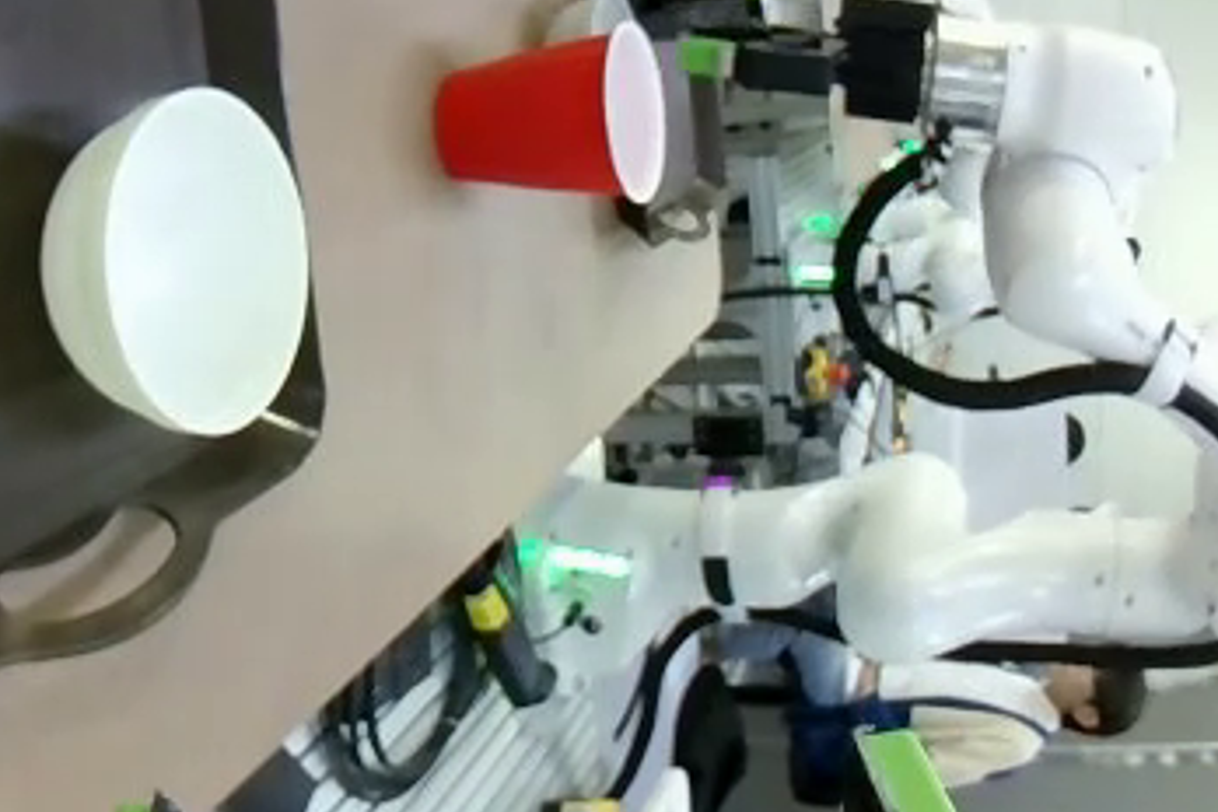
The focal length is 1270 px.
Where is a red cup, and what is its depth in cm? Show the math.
Location: (572, 117)
Edge pixels: (435, 112), (663, 112)
Span in pixels = 663 - 435 = 228 px
True span ≈ 12.3 cm
Depth = focal length × true span / span in pixels = 1270 × 12.3 / 228 = 68.5 cm
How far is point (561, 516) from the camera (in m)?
1.197
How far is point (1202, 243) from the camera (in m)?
4.365
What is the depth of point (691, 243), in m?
1.155
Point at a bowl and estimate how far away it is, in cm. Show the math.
Location: (173, 257)
Edge pixels: (175, 96), (175, 428)
Span in pixels = 428 - 96 = 332 px
True span ≈ 10.4 cm
Depth = focal length × true span / span in pixels = 1270 × 10.4 / 332 = 39.8 cm
